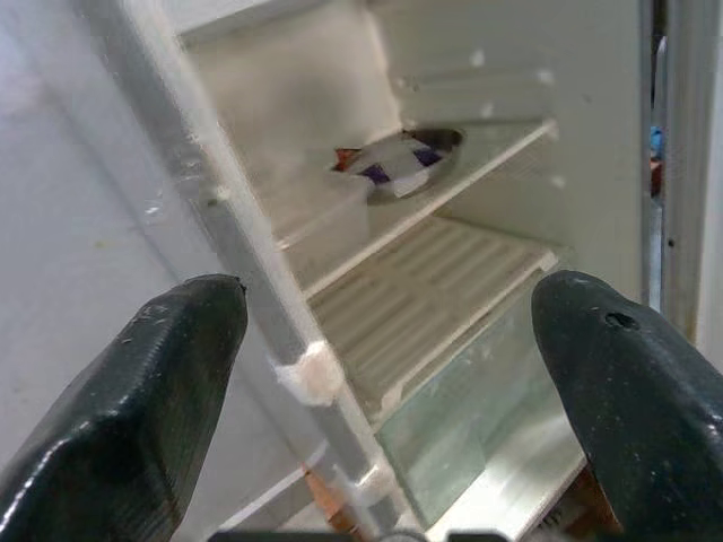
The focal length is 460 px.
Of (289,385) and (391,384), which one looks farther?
(391,384)

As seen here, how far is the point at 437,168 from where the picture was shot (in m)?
0.452

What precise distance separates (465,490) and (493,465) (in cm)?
5.2

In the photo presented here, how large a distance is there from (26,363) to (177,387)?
685 millimetres

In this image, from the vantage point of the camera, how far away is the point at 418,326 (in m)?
0.558

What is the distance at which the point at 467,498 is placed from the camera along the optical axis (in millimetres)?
618

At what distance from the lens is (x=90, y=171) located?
22.71 inches

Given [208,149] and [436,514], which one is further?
[436,514]

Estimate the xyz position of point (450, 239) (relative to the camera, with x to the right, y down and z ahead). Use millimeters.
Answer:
(123, -47, 681)

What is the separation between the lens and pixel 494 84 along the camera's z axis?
1.822 feet

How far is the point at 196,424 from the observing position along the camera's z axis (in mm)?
76

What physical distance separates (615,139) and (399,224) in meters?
0.260

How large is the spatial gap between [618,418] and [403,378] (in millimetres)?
443

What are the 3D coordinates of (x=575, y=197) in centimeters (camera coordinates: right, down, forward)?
(25.7, -9.2, 56.5)

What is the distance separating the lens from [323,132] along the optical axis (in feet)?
2.128

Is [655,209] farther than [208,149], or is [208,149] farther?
[655,209]

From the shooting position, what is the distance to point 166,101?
7.86 inches

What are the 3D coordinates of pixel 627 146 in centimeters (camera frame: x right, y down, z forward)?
(27.6, -13.3, 48.5)

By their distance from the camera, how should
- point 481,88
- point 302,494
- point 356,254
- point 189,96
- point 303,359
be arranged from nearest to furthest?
point 189,96 < point 303,359 < point 356,254 < point 481,88 < point 302,494

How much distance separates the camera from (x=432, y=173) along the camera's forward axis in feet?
1.474

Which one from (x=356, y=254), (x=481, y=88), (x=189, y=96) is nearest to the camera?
(x=189, y=96)

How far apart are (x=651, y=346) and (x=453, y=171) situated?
42.1 cm
